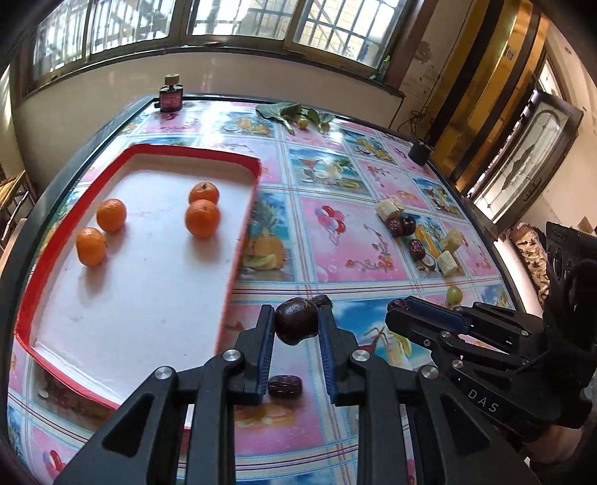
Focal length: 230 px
farther from lens, the loose date located at column 284, row 386 or the smooth dark plum located at column 297, row 320: The loose date
farther from lens, the point at column 262, row 140 or the point at column 328, row 109: The point at column 328, row 109
farther from lens, the point at column 338, row 322 or the point at column 340, row 190: The point at column 340, row 190
farther from lens, the point at column 321, row 67 or the point at column 286, row 371: The point at column 321, row 67
the point at column 435, row 296 depth (from camera): 9.7 inches
